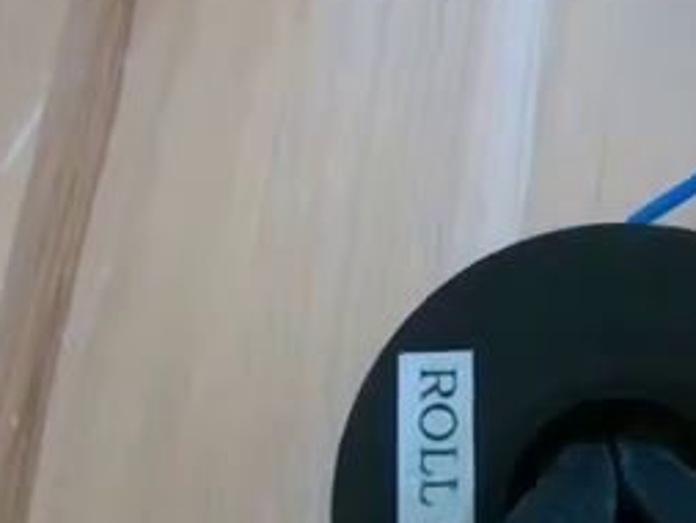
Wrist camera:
How far does the camera sit from the spot at (614, 317)?
A. 0.174 m B. 0.103 m
B.
Please report the distance between the lens and the spot at (251, 461).
A. 0.295 m B. 0.144 m C. 0.071 m
B.
Quick sanity check: the spot at (678, 477) more than 0.055 m out from the camera?
A. Yes B. No
A.
What distance separates the spot at (158, 158) from the camera?
A. 0.163 m B. 0.092 m
A.
Please tell me the depth of the spot at (136, 477) as seen from the camera.
A. 0.077 m B. 0.040 m C. 0.149 m D. 0.288 m
C.
Find the distance between the spot at (584, 172) and the spot at (251, 461).
A. 0.071 m B. 0.048 m
A.
